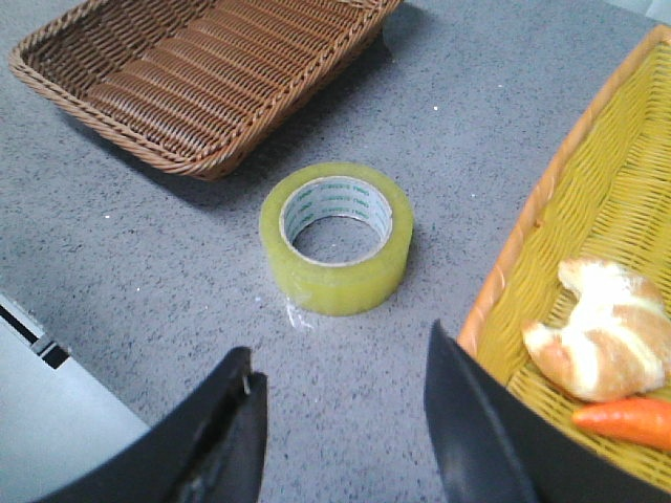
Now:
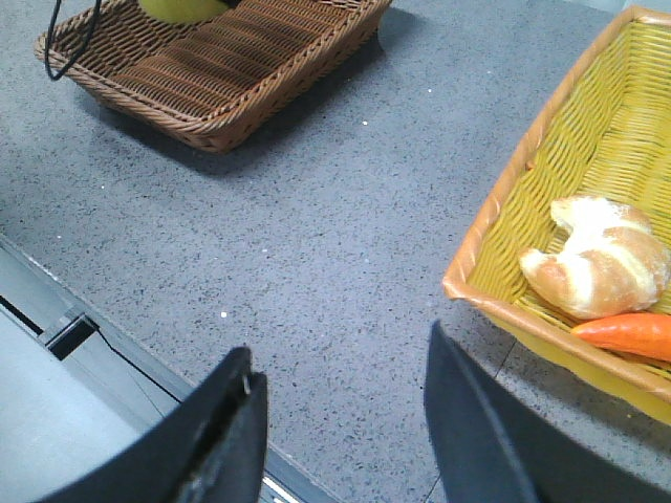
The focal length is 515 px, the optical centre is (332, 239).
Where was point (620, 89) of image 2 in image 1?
[640, 118]
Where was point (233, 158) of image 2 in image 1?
[225, 187]
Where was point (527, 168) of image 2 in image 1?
[536, 225]
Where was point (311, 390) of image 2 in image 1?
[303, 463]
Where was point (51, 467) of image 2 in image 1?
[54, 440]
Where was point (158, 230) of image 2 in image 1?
[147, 272]
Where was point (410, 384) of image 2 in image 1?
[405, 458]
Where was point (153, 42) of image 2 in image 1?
[139, 43]
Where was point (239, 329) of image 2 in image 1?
hidden
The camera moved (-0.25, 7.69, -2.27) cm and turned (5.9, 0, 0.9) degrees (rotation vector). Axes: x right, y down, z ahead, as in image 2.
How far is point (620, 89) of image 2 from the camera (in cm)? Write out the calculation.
In image 1: (640, 118)
Lens distortion: small
With the camera's turn undone = (640, 118) rotated by (-5.9, 0, -0.9) degrees = (633, 168)
Parallax in y = 168 - 89 = 79 px
Pixels from centre = 168 - 239 = -71 px
Depth = (focal length * move down - pixels from centre * move ahead) / parallax = (515 * 7.69 - (-71) * (-2.27)) / 79 = (3960.35 - 161.17) / 79 = 3799.18 / 79 = 48.1 cm
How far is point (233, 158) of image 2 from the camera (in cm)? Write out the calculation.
In image 1: (225, 187)
Lens distortion: small
With the camera's turn undone = (225, 187) rotated by (-5.9, 0, -0.9) degrees = (225, 242)
Parallax in y = 242 - 158 = 84 px
Pixels from centre = 242 - 239 = 3 px
Depth = (focal length * move down - pixels from centre * move ahead) / parallax = (515 * 7.69 - 3 * (-2.27)) / 84 = (3960.35 - (-6.81)) / 84 = 3967.16 / 84 = 47.2 cm
